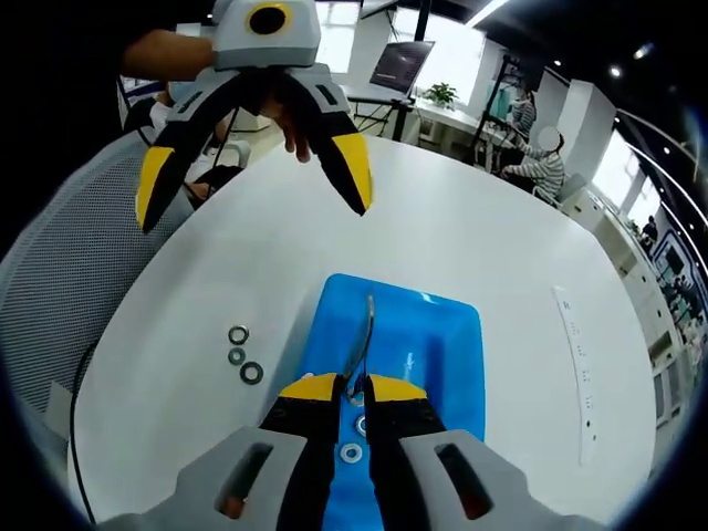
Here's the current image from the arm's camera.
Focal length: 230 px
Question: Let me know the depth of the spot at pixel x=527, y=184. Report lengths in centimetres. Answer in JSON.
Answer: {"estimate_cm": 146.6}

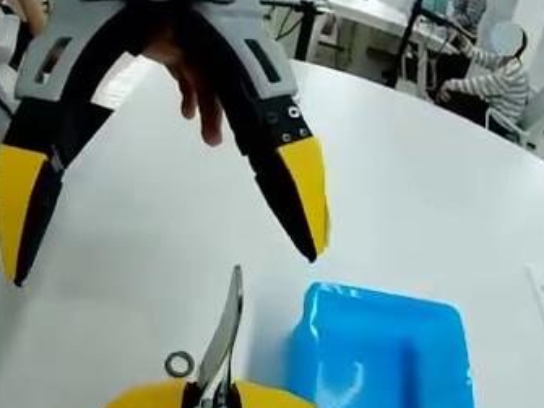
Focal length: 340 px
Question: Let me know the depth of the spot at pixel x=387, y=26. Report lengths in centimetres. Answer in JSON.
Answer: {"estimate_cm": 178.6}

